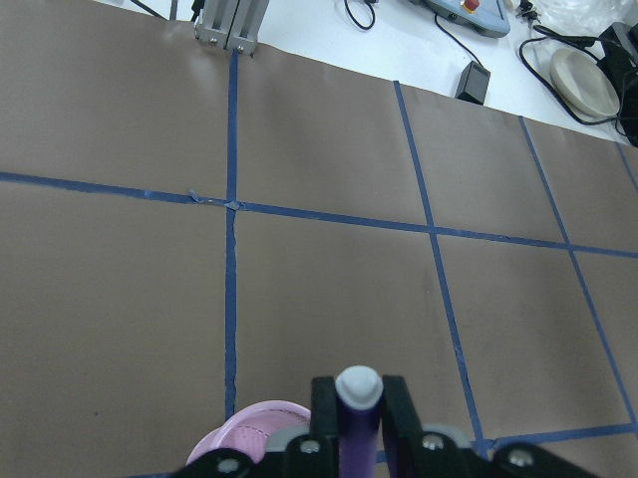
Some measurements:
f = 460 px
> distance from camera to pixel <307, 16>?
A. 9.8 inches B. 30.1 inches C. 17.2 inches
B.
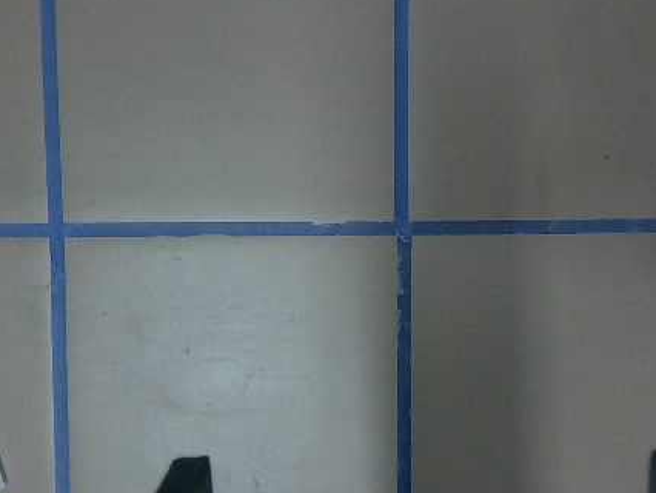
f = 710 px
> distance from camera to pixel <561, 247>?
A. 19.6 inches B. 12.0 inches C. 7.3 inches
A.
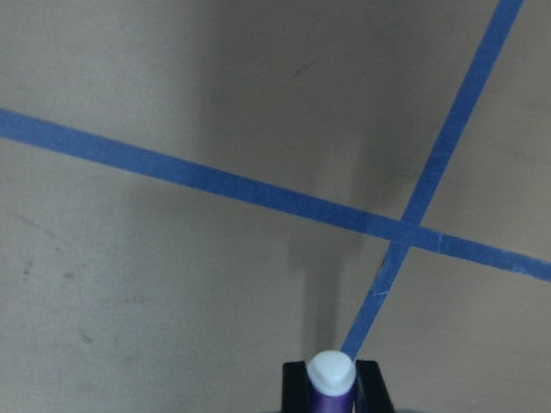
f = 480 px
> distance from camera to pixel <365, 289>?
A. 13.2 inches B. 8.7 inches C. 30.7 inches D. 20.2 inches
B.
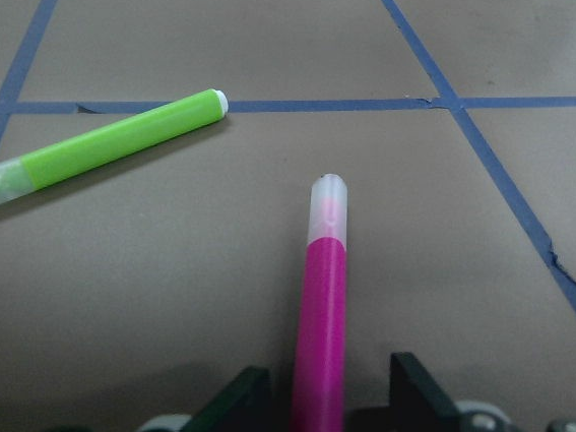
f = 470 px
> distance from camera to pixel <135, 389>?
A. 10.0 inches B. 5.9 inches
B.
